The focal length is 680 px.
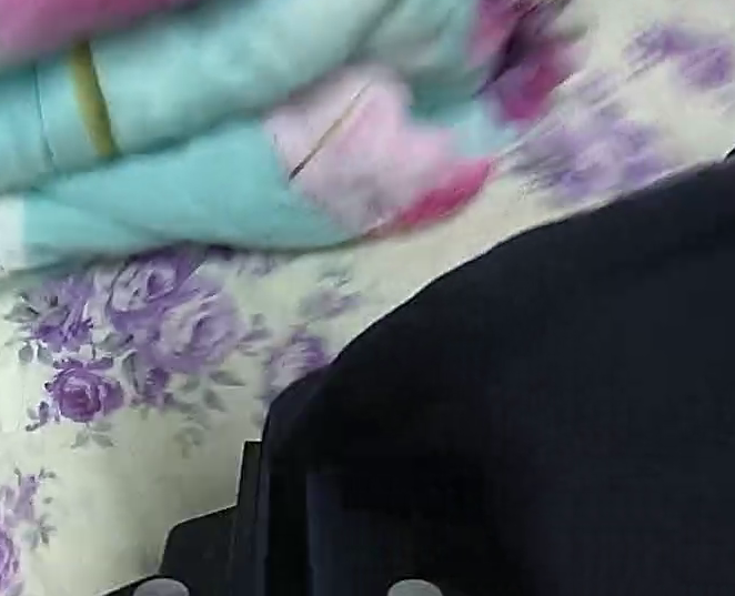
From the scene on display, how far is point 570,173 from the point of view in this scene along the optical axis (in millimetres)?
235

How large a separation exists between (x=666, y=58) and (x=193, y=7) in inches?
8.72

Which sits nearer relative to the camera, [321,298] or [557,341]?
[557,341]

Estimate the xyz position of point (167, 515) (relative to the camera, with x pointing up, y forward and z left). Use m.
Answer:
(-0.061, 0.178, 0.055)

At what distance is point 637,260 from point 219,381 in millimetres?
125

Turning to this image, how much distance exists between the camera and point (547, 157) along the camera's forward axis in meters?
0.24

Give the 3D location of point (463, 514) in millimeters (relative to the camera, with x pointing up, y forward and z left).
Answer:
(-51, 156, -24)

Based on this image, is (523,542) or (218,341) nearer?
(523,542)

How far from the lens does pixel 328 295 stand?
0.689 ft

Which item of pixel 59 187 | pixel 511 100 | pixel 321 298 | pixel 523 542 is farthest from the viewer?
pixel 511 100

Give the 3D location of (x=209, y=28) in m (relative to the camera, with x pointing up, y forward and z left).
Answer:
(0.069, 0.162, 0.039)

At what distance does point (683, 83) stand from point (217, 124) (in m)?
0.21

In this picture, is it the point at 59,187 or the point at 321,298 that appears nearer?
the point at 59,187

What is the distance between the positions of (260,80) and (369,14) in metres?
0.04

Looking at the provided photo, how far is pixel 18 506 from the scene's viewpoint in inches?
6.86

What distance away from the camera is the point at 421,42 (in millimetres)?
186

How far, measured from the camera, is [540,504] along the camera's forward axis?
158 millimetres

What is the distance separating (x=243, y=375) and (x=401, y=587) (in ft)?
0.41

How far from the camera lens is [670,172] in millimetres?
247

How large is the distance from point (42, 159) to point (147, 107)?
0.03 metres

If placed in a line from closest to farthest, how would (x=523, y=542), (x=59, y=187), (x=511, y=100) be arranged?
(x=523, y=542), (x=59, y=187), (x=511, y=100)

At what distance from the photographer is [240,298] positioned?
0.21 meters

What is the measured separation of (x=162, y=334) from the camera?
203mm
